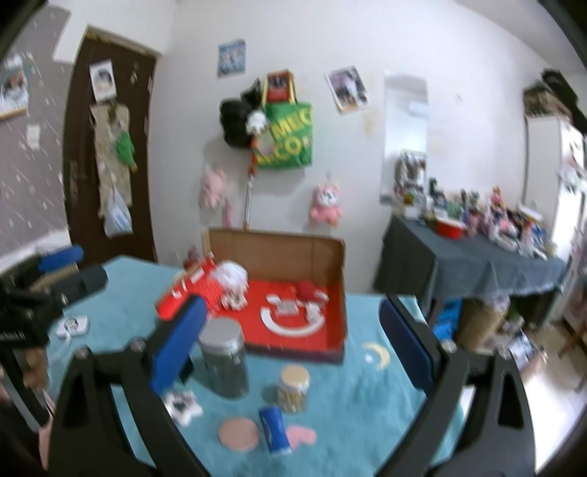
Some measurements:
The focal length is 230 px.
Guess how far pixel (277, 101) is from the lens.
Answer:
About 112.6 cm.
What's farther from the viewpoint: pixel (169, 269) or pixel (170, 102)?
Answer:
Pixel (170, 102).
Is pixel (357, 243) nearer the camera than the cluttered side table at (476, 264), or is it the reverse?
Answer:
The cluttered side table at (476, 264).
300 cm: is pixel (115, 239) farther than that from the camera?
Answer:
No.
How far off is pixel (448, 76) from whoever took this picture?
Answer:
About 95.9 cm.
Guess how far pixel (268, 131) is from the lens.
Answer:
About 112.5 cm.
